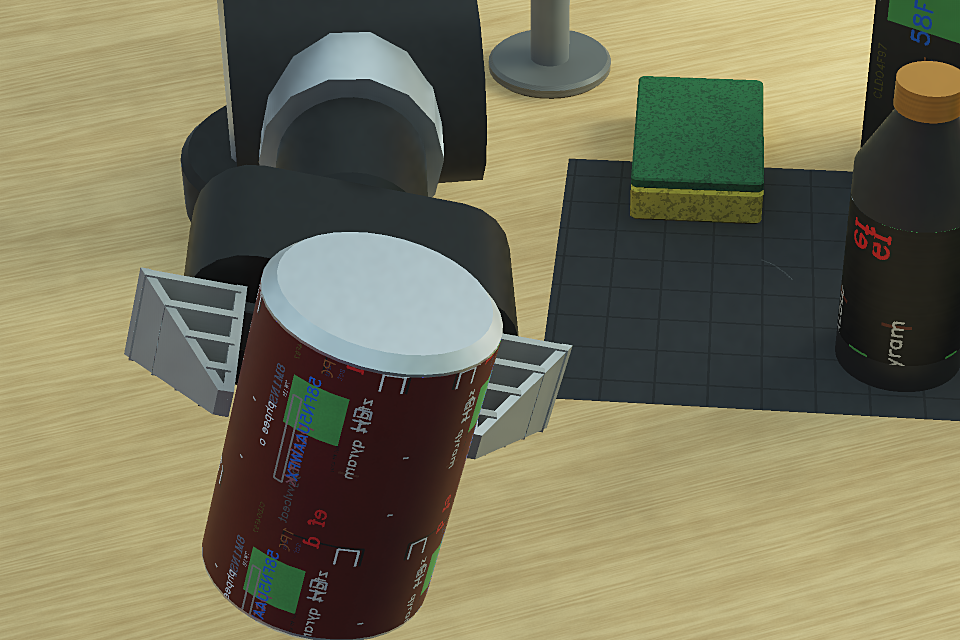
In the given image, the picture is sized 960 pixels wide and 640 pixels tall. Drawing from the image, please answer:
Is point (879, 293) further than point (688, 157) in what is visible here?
No

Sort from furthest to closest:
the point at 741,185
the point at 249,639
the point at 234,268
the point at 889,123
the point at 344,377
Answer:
1. the point at 741,185
2. the point at 889,123
3. the point at 249,639
4. the point at 234,268
5. the point at 344,377

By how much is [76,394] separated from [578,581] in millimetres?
258

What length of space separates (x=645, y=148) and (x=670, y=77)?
2.85 inches

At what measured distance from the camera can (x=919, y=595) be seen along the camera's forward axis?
0.920 m

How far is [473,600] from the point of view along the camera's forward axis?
0.921 meters

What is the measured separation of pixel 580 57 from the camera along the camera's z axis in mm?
1257

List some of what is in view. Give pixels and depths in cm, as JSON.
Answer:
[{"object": "bottle", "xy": [905, 240], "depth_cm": 97.8}]

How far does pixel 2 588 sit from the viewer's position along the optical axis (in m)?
0.930

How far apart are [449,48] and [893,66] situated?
0.318 metres

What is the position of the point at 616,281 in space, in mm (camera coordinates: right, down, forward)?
(66, -19, 1098)

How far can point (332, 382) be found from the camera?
65.0 centimetres

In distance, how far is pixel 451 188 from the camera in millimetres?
1166

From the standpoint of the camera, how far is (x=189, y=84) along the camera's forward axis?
4.114 feet

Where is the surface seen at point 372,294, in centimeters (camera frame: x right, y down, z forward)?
(-3.2, -0.8, 67.1)

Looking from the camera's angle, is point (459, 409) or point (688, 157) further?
point (688, 157)

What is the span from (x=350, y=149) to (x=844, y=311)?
0.313m

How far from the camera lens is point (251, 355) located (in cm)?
67.3
